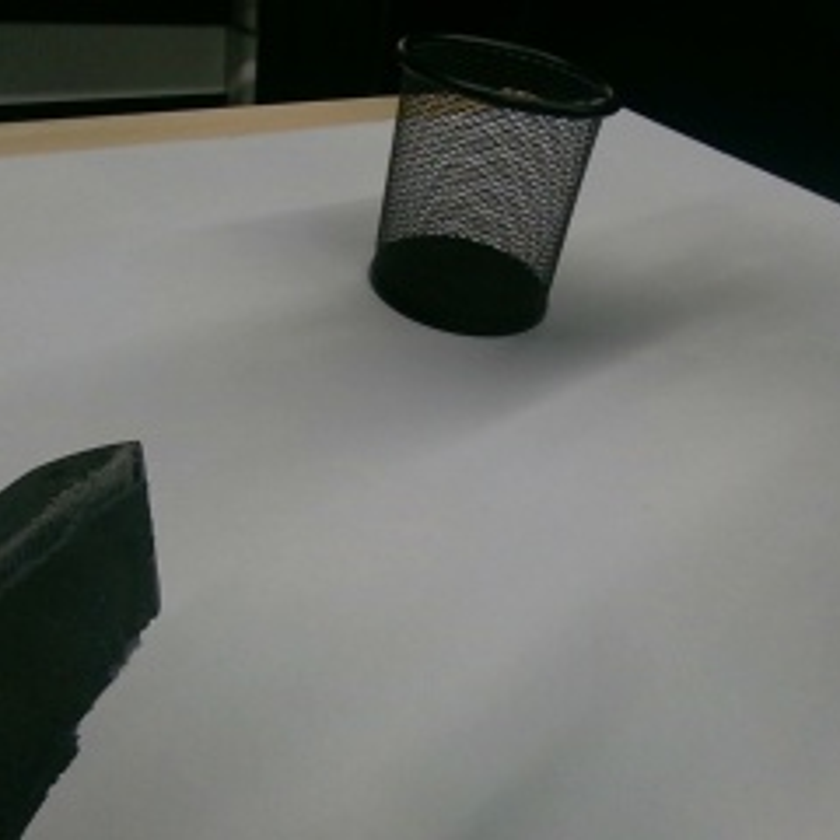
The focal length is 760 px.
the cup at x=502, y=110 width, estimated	75 millimeters.
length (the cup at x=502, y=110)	124 millimeters.
